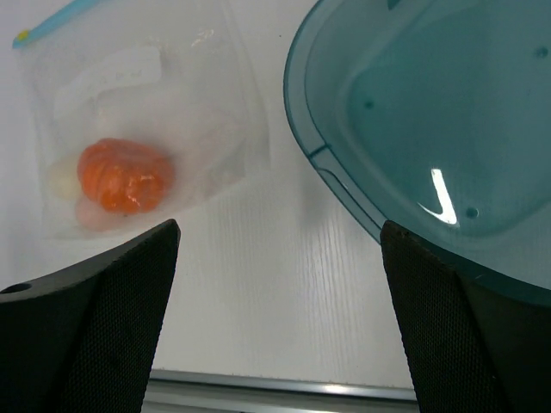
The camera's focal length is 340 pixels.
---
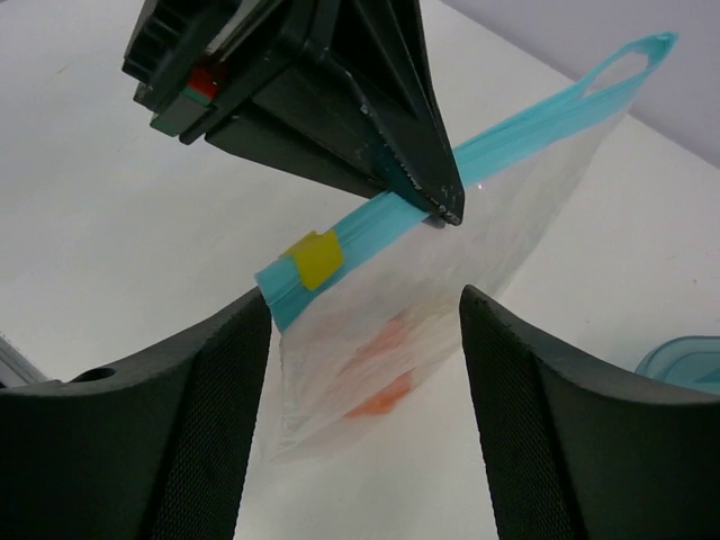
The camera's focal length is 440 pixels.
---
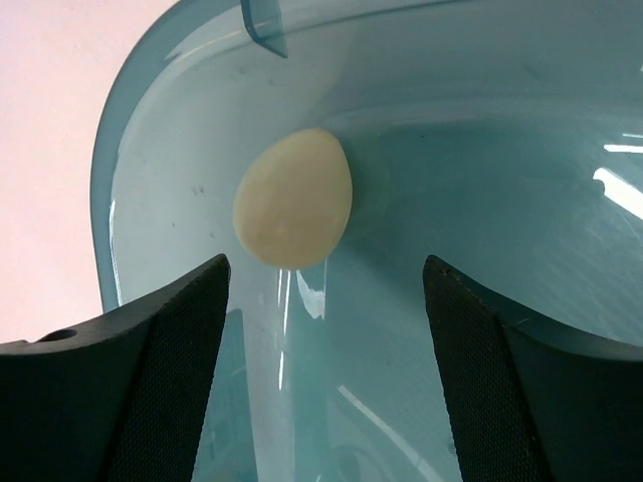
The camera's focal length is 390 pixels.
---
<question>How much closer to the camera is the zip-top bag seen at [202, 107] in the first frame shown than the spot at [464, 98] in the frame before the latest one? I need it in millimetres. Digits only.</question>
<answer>253</answer>
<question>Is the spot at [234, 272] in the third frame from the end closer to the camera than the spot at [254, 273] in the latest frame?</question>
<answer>No</answer>
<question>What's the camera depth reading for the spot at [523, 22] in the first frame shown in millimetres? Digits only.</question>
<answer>280</answer>
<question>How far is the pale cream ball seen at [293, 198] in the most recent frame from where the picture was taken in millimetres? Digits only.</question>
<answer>171</answer>
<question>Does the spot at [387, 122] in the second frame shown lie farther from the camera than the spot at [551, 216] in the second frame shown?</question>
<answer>No</answer>
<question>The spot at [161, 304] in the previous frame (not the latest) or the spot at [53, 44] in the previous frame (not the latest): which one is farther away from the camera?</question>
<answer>spot at [53, 44] in the previous frame (not the latest)</answer>
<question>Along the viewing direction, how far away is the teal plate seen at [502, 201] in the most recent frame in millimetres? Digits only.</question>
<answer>157</answer>
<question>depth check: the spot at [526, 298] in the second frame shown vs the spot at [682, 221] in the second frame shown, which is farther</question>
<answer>spot at [682, 221] in the second frame shown</answer>
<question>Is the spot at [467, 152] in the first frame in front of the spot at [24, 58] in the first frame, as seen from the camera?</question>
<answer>Yes</answer>
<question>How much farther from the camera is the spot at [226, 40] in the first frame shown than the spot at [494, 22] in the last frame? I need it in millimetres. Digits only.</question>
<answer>203</answer>
